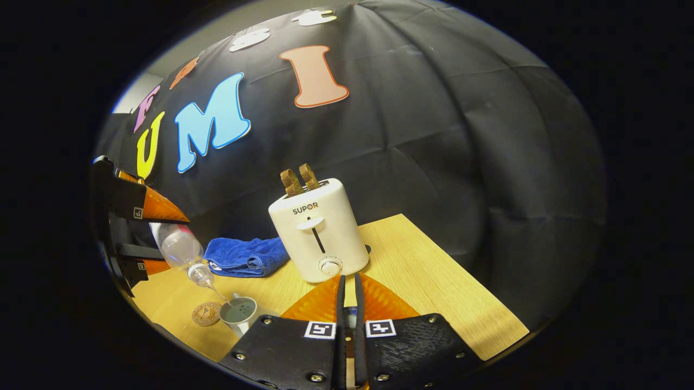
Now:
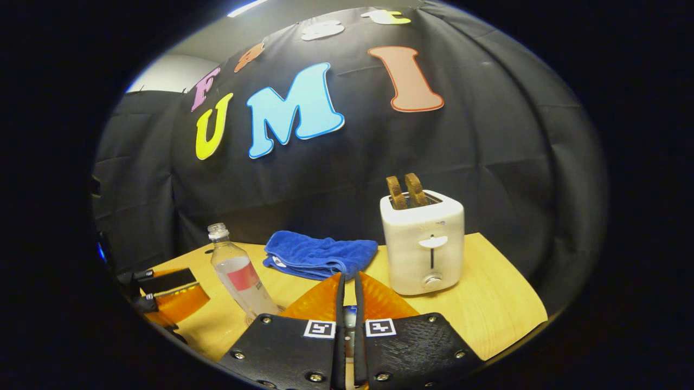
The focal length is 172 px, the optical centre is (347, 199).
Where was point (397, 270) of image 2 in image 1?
[295, 258]
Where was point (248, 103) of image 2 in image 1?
[176, 119]
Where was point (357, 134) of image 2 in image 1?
[265, 135]
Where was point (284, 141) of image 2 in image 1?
[203, 152]
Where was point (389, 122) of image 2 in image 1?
[294, 119]
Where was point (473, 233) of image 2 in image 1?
[395, 214]
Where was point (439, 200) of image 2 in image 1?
[325, 184]
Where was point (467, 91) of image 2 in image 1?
[376, 78]
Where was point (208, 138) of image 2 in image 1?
[145, 159]
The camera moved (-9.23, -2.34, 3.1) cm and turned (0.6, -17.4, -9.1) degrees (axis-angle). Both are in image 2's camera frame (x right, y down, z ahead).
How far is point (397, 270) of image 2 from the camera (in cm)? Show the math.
Same point in image 1: (295, 258)
Lens distortion: too large to triangulate
Estimated depth ~ 22.6 cm
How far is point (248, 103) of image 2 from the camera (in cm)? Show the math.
Same point in image 1: (176, 119)
Lens distortion: too large to triangulate
Estimated depth ~ 47.3 cm
